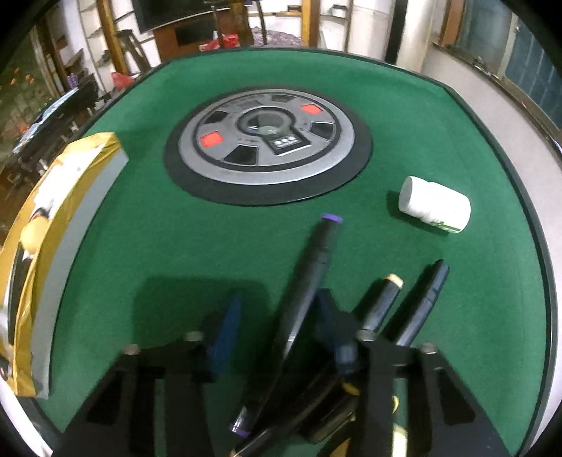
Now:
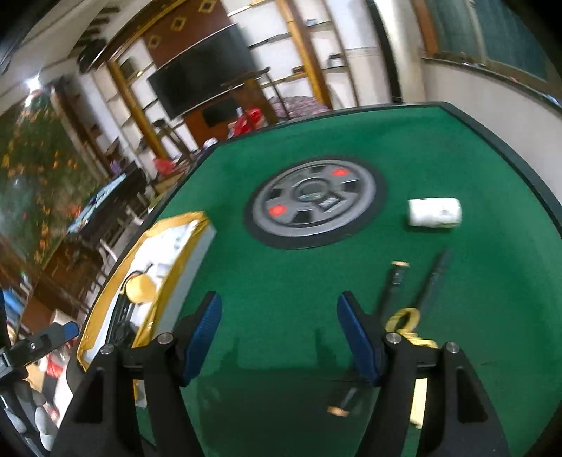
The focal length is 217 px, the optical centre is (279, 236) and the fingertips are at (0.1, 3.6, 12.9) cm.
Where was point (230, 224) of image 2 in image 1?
[149, 151]
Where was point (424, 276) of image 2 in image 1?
[408, 294]
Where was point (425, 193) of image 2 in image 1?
[419, 171]
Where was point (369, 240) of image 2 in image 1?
[336, 212]
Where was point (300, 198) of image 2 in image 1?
[247, 129]
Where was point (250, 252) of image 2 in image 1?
[161, 196]
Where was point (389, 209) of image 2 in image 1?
[370, 175]
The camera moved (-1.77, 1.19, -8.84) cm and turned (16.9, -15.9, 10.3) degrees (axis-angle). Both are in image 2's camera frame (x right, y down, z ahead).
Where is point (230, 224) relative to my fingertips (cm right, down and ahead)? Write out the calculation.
Match in image 1: (149, 151)
Lens distortion: too large to triangulate
Depth: about 34.4 cm
Right of the camera: about -8.0 cm
Down from the camera: about -2.0 cm
From the fingertips = (right, down, depth) - fingertips = (-8.0, -2.0, 34.4) - (0.1, 3.6, 12.9) = (-8.1, -5.6, 21.5) cm
Between the fingers? no
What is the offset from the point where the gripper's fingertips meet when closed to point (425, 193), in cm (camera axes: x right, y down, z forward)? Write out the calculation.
Match in image 1: (419, 171)
Lens distortion: too large to triangulate
Depth: about 24.3 cm
Right of the camera: about 19.9 cm
Down from the camera: about -6.0 cm
From the fingertips = (right, down, depth) - fingertips = (19.9, -6.0, 24.3) - (0.1, 3.6, 12.9) = (19.8, -9.6, 11.4) cm
Between the fingers? no
